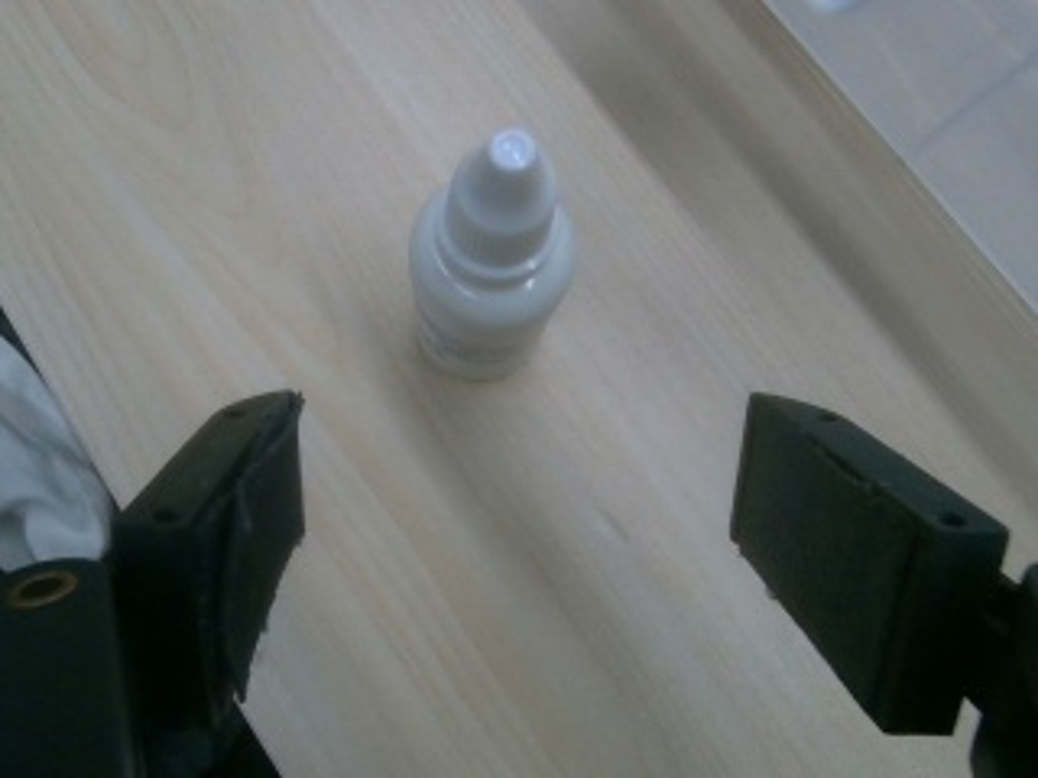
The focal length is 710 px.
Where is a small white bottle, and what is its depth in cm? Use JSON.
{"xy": [494, 231], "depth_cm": 11.0}
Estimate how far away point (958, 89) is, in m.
0.191
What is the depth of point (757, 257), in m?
0.181
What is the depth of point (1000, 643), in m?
0.066
